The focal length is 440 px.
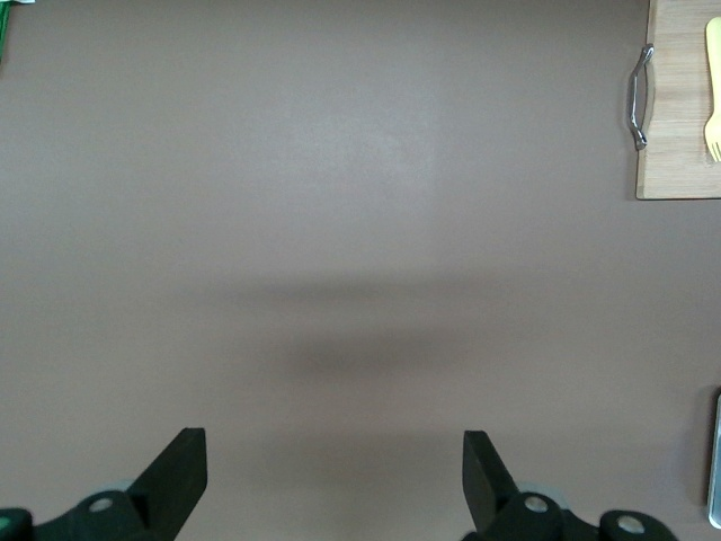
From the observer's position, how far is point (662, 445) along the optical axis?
593mm

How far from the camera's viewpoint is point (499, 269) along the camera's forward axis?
1.815 ft

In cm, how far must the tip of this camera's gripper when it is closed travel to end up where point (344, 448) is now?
46.1

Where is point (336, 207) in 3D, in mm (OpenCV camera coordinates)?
(-34, -83, 540)

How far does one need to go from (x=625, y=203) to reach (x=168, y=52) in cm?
58.4

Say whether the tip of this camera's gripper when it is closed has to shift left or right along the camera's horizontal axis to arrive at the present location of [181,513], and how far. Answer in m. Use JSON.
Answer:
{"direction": "left", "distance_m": 0.044}

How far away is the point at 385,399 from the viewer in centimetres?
58.0

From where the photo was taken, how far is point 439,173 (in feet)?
1.750

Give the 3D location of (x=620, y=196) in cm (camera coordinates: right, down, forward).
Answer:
(31.9, -9.8, 53.9)

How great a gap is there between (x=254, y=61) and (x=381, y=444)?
51.2cm

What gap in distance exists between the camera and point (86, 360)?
1.872 ft

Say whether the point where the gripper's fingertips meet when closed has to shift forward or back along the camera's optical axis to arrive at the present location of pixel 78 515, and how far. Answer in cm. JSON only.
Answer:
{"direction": "back", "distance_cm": 6.6}

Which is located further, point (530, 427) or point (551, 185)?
point (530, 427)

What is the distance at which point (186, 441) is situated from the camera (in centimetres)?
13.6

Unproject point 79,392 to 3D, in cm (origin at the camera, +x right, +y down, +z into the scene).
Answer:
(-38.0, 15.7, 57.8)

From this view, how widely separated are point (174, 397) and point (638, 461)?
0.639 m

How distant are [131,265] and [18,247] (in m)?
0.143

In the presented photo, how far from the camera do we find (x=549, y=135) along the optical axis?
527mm

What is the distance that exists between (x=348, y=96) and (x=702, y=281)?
0.506m

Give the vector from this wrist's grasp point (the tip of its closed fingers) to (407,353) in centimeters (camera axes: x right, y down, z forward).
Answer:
(6.7, 3.9, 40.6)

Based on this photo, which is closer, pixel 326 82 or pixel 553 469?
pixel 326 82

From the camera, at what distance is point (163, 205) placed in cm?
53.9

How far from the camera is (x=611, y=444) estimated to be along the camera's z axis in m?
0.592

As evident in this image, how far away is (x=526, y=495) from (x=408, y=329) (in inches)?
18.08

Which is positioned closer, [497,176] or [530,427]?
[497,176]
